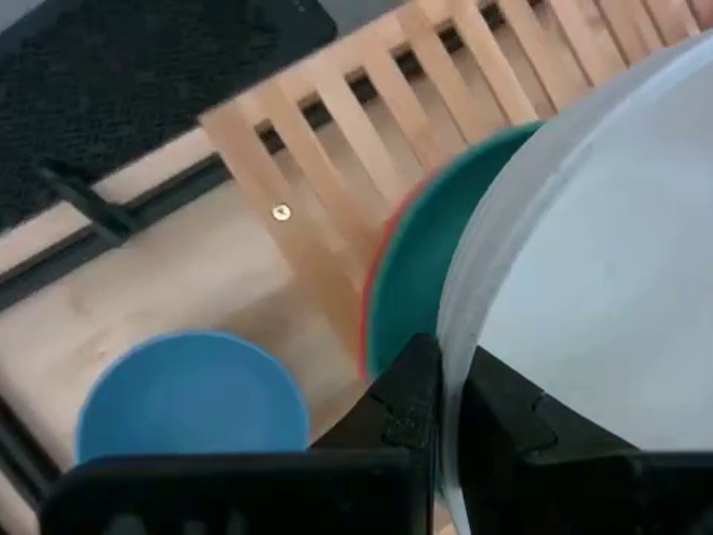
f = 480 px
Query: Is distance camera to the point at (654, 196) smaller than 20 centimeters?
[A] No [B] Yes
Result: B
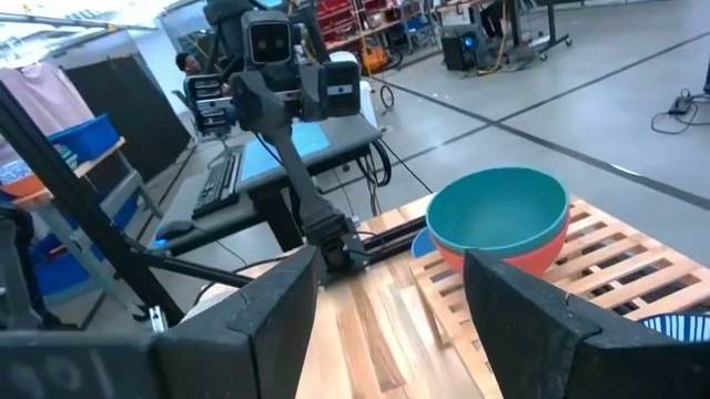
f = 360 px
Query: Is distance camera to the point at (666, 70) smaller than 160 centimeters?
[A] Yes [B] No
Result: B
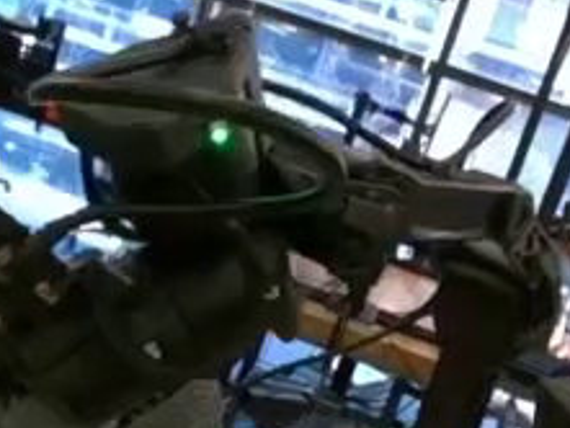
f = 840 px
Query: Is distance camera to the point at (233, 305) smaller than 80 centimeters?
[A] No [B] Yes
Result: B
